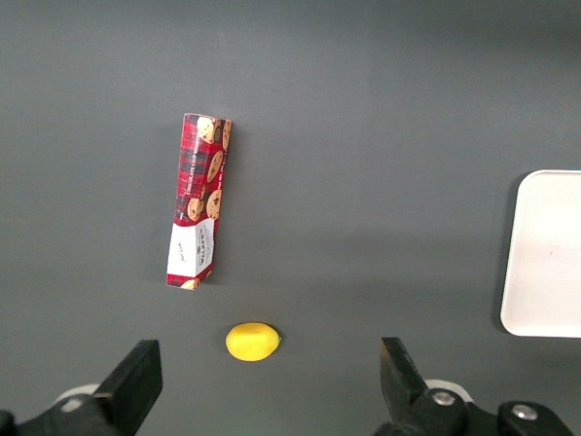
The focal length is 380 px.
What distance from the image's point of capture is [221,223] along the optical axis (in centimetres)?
56.6

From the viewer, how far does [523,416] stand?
0.09m

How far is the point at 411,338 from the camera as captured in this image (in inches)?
24.11

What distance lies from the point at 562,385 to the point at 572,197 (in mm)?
317

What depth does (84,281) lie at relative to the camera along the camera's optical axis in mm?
581

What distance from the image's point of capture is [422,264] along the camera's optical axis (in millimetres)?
573

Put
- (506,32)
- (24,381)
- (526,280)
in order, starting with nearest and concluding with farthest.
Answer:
(506,32)
(526,280)
(24,381)

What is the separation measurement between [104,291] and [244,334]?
0.23 m

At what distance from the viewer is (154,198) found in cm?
55.5

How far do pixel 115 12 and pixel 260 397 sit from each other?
61.4 centimetres

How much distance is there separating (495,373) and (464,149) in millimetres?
370

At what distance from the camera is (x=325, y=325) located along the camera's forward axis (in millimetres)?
594

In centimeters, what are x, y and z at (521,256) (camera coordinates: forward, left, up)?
(56.7, -35.1, -5.9)

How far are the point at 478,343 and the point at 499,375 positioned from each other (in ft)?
0.23

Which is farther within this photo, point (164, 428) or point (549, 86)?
point (164, 428)

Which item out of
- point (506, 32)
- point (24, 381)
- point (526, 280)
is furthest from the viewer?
point (24, 381)

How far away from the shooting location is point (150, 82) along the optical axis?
0.53m

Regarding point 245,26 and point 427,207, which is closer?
point 245,26

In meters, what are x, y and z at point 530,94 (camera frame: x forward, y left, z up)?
(0.527, -0.340, 0.174)

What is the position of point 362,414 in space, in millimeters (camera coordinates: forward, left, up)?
(627, -121, -329)

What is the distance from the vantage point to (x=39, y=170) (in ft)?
1.80

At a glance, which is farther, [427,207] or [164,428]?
[164,428]

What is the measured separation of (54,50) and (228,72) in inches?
9.41
